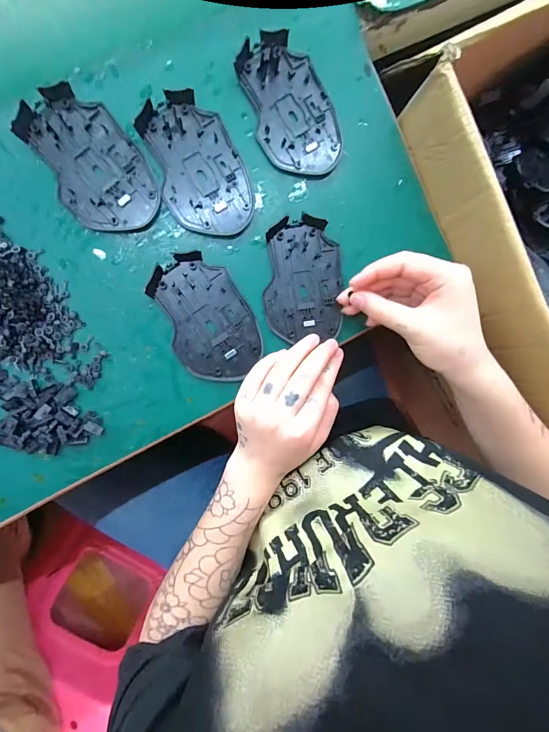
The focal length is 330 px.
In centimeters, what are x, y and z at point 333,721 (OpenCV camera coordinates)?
(3.0, 17.8, 16.7)

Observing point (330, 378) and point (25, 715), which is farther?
point (25, 715)

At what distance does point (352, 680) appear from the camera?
0.178 m

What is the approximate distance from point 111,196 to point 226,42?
16.3 centimetres

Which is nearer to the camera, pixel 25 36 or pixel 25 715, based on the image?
pixel 25 36

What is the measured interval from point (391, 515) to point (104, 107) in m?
0.396

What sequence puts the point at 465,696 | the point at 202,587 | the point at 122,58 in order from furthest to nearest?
the point at 202,587 → the point at 122,58 → the point at 465,696

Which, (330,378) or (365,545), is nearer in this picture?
(365,545)

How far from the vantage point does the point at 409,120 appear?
315 millimetres

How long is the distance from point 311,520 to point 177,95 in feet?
1.239

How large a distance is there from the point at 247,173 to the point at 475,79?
342 mm

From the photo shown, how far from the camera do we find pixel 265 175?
295 mm

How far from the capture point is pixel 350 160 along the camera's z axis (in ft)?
1.010

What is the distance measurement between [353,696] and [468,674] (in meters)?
0.058

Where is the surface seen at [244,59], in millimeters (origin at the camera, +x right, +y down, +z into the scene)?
(-25, -258, 280)

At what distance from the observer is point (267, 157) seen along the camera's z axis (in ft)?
0.963

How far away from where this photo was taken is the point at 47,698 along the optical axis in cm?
52.1

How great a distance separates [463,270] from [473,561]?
0.652 feet

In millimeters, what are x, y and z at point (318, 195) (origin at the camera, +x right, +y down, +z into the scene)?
(41, -156, 306)

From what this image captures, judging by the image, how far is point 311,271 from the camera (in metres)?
0.307

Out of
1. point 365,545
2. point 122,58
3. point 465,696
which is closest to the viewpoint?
point 465,696

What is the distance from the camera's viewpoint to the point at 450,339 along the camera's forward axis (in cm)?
25.6

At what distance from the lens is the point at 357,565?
0.793ft
